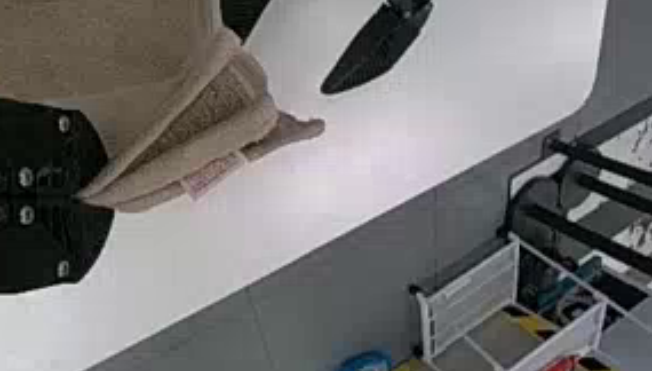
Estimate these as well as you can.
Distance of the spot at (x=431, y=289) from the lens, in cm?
216.3
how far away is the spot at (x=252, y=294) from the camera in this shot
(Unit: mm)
1603
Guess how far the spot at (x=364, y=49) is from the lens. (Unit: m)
0.373
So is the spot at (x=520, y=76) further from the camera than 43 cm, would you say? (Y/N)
Y
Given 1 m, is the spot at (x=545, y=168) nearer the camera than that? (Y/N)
N
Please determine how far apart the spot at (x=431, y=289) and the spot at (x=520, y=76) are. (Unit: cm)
166.0
